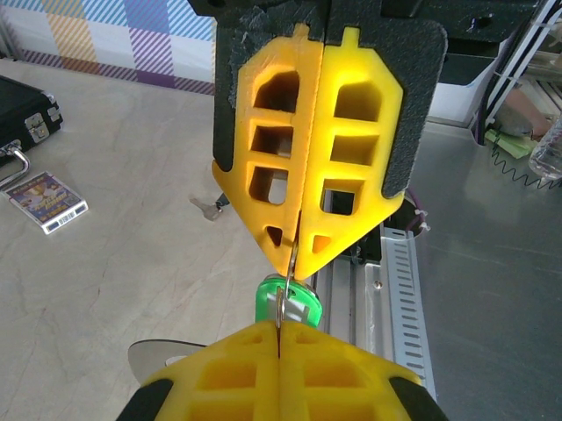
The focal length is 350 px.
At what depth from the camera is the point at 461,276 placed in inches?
17.85

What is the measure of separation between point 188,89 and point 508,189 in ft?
2.209

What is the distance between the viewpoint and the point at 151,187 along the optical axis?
503 millimetres

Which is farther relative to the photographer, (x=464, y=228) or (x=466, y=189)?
(x=466, y=189)

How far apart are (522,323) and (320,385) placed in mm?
460

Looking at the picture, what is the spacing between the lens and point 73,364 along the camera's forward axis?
0.332m

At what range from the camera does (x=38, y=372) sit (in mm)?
324

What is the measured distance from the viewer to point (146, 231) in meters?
0.449

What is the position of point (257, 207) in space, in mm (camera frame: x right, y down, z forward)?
(-5, -1, 94)

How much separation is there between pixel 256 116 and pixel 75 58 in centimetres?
87.6

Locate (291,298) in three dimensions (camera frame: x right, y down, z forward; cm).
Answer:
(0.4, 2.5, 9.9)

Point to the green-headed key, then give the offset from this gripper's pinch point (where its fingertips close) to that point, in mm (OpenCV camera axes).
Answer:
[290,303], offset (3, -9, 7)

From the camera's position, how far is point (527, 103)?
29.43 inches

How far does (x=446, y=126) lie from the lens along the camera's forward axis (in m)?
0.707

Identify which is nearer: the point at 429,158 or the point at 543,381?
the point at 543,381

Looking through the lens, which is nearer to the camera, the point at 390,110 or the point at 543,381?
the point at 390,110

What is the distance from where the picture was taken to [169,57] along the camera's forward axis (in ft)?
2.402

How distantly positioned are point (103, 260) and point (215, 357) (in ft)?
1.290
